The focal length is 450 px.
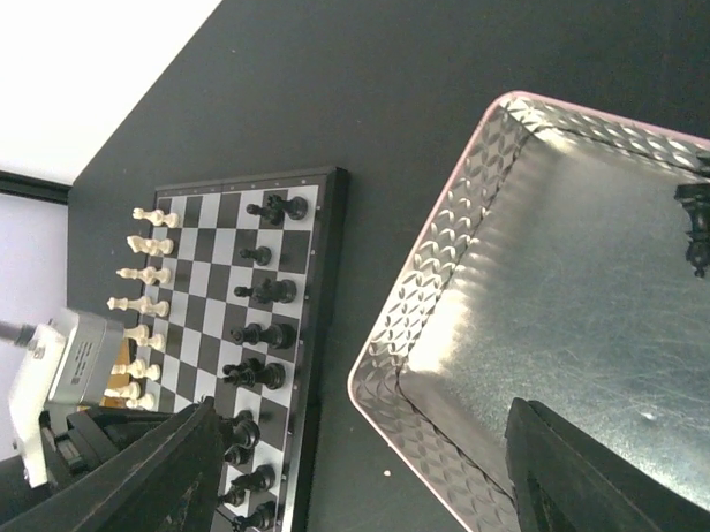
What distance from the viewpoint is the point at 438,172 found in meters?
0.274

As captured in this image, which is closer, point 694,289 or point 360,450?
point 694,289

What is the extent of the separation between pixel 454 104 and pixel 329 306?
15.5cm

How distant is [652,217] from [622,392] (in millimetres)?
78

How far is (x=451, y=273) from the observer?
25.7cm

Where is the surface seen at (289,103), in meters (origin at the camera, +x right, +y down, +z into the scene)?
(-0.055, -0.137, 0.378)

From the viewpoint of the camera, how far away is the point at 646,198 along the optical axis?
0.200m

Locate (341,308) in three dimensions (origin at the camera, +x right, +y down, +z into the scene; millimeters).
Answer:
(-9, 29, 314)

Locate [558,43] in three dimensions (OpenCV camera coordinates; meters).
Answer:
(0.106, -0.116, 0.234)

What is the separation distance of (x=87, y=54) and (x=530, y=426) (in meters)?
0.667

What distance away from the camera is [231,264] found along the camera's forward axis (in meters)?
0.383

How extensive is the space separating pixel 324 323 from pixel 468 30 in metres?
0.207

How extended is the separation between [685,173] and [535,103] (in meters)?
0.069

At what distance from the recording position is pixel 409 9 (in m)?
0.303

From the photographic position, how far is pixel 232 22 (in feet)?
1.515

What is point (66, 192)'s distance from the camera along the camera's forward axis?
821 millimetres

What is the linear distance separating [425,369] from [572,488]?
0.649ft

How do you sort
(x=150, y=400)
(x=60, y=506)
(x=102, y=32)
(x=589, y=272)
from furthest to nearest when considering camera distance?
(x=102, y=32)
(x=150, y=400)
(x=589, y=272)
(x=60, y=506)

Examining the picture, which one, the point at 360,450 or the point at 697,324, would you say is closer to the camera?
the point at 697,324

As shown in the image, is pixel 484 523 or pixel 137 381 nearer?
pixel 484 523

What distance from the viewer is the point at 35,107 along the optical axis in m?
0.626

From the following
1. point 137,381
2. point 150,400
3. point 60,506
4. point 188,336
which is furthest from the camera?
point 137,381

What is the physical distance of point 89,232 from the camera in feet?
2.240
